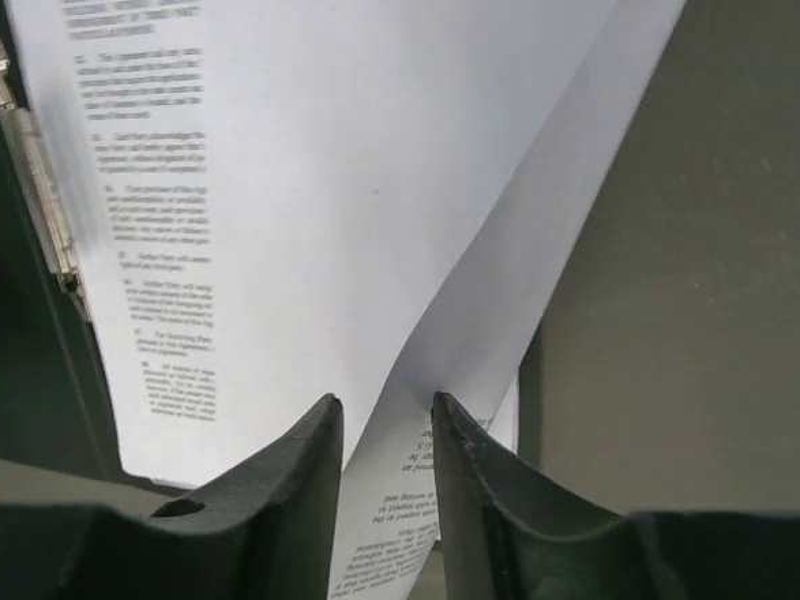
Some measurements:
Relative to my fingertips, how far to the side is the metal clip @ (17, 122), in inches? 6.1 inches to the left.
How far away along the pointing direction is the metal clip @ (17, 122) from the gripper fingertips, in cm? Around 12.6 centimetres.
